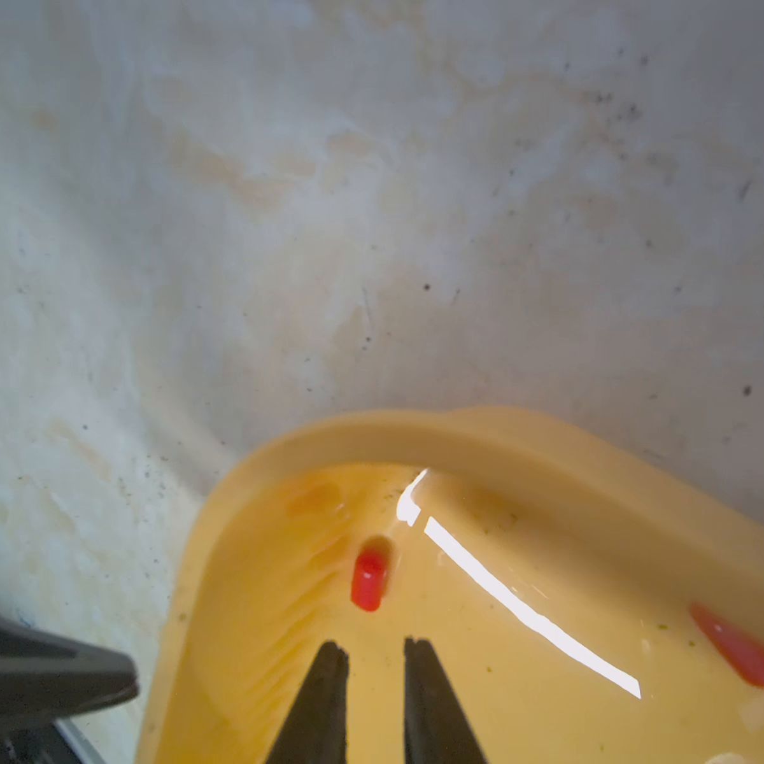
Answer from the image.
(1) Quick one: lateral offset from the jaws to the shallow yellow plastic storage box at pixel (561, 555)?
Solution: That's 4.5 centimetres to the right.
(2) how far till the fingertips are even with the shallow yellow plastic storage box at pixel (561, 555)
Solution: Around 1.8 centimetres to go.
